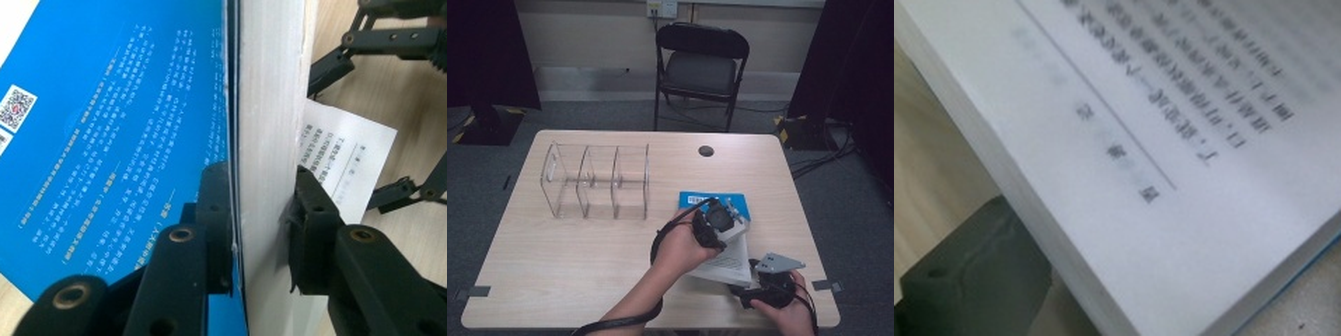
Question: Give me the range from the camera to the page block near (1178,244).
Answer: Roughly 0.064 meters

Question: does the camera sit more than 0.2 meters from the point at (1234,15)
Yes or no?
Answer: No

Question: Tell me the distance between the camera and the point at (1070,25).
Answer: Roughly 0.087 meters

Question: Where along the depth axis is the point at (1078,87), counting from the camera?
Answer: Roughly 0.079 meters

Question: is the point at (1261,68) closer than 0.061 meters to the camera
Yes or no?
Answer: No

Question: The point at (971,177) vs the point at (1002,41): how much deeper into the scene is the first?
Answer: Roughly 0.045 meters

